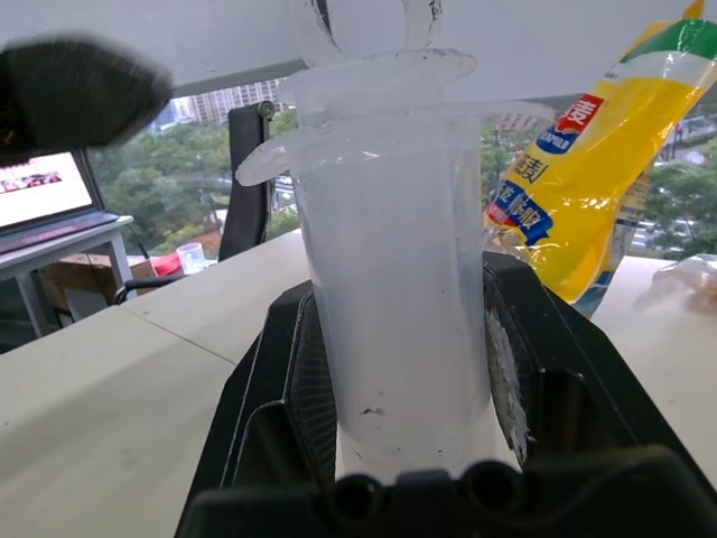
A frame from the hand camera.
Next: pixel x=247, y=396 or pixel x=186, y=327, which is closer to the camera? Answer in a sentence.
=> The nearer one is pixel x=247, y=396.
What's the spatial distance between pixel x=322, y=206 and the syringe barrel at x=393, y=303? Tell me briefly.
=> approx 0.8 inches
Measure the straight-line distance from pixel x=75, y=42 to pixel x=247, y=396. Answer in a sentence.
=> My estimate is 4.1 inches.
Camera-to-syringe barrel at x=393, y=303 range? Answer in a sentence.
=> The syringe barrel at x=393, y=303 sits about 3.0 inches away.
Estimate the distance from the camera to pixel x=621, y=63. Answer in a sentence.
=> I'd estimate 12.7 inches.
